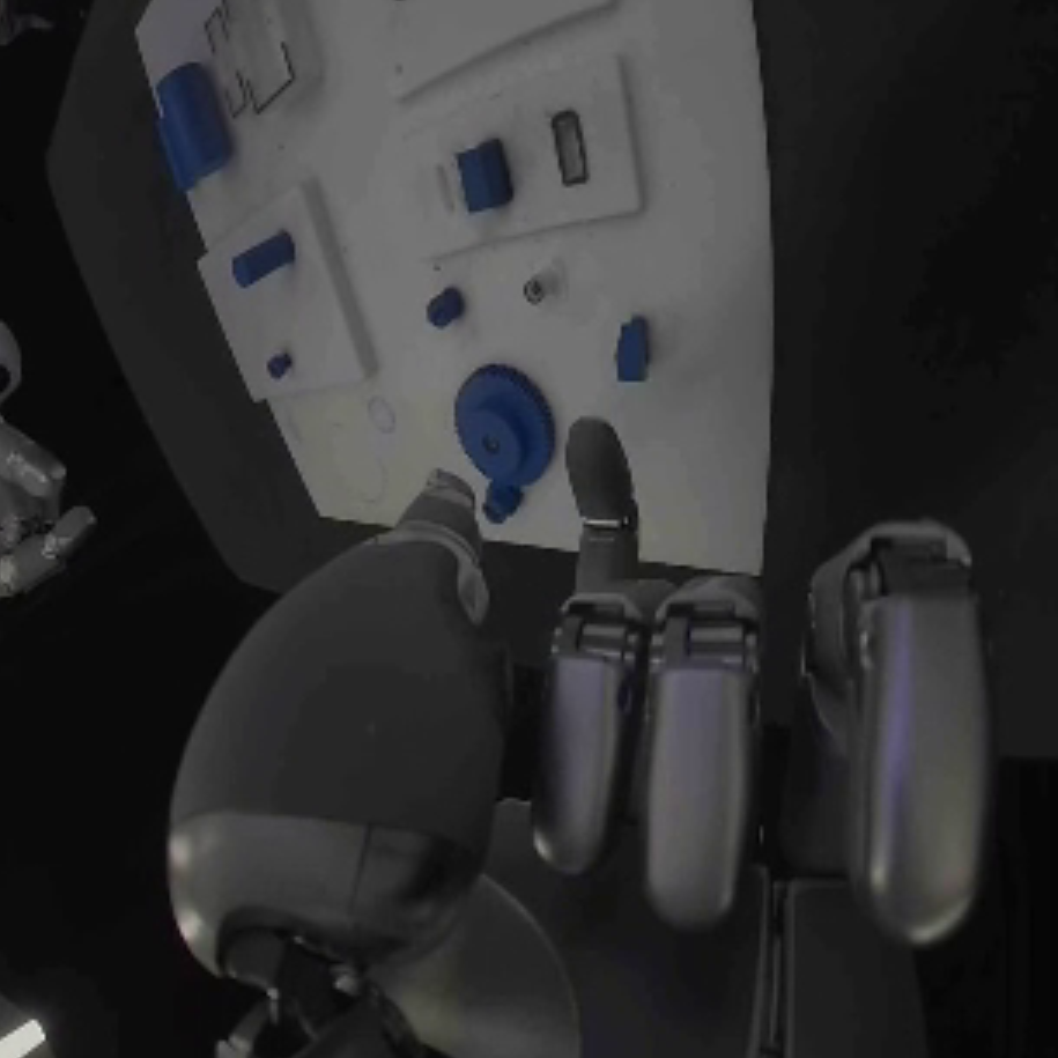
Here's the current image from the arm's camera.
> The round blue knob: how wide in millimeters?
About 52 mm.
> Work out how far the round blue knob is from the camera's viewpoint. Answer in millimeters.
Around 249 mm.
